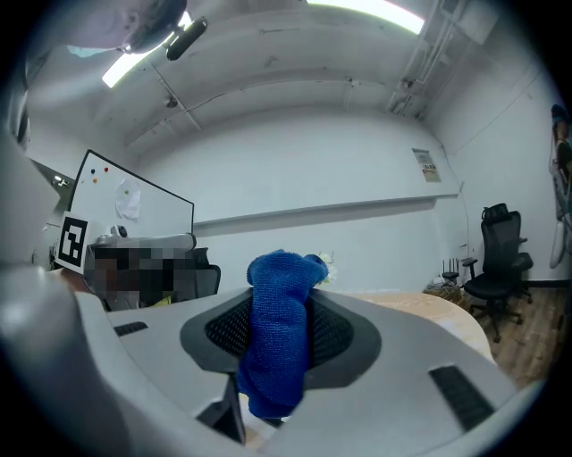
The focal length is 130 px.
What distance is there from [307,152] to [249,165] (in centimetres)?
69.7

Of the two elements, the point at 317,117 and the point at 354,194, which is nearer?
the point at 354,194

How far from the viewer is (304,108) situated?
5.350ft

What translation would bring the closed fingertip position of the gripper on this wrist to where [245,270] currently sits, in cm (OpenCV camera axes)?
(-43.3, 45.9, 132.1)

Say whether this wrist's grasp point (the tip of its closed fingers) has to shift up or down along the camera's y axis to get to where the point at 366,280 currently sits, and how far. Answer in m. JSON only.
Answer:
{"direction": "down", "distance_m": 0.567}

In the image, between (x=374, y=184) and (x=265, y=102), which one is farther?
(x=265, y=102)

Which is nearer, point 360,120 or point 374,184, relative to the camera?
point 374,184

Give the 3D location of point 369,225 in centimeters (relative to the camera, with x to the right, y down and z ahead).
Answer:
(97.3, 1.3, 139.5)

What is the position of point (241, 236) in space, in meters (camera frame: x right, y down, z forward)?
(-0.497, 0.137, 1.515)

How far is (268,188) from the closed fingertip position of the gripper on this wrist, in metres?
1.397

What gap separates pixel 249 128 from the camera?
5.371 feet

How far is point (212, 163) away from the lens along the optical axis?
157.7 cm

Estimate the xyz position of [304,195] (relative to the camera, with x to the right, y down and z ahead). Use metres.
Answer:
(0.204, -0.295, 1.371)

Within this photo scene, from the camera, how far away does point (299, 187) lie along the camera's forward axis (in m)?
1.392

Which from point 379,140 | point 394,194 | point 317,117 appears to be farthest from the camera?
point 317,117

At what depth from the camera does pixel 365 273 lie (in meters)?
1.295

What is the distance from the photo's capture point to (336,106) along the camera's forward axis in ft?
5.236

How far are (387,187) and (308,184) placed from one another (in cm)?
92.3

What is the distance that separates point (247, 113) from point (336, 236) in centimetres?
219.7

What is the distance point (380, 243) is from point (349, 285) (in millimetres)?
596

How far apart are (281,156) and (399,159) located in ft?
5.073

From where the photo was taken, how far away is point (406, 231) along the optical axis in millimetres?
1325

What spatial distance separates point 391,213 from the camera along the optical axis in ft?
4.556

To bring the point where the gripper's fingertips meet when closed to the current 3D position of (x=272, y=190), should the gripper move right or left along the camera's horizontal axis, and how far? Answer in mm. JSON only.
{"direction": "left", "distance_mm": 128}

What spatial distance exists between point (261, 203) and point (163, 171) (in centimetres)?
189.3

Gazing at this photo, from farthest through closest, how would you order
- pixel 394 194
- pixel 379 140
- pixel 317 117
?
pixel 317 117 > pixel 379 140 > pixel 394 194

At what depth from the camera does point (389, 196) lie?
1.274m
